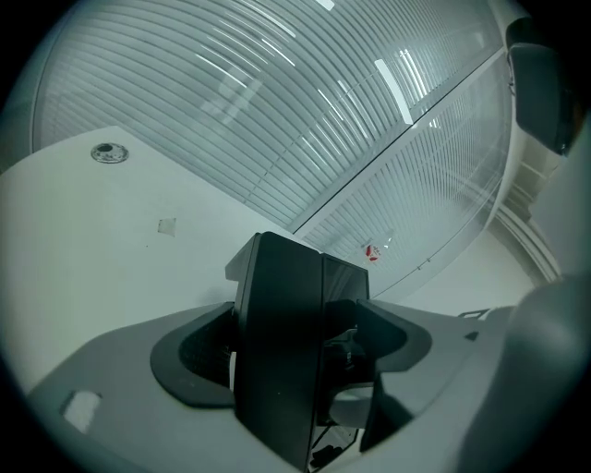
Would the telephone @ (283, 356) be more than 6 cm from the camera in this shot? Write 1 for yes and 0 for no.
1
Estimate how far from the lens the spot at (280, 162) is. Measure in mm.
about 289 mm
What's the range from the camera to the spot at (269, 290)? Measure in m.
about 0.084 m
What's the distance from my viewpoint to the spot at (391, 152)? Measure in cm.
about 28.2 cm
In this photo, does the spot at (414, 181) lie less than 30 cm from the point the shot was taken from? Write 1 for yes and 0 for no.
0
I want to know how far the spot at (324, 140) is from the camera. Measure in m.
about 0.276 m
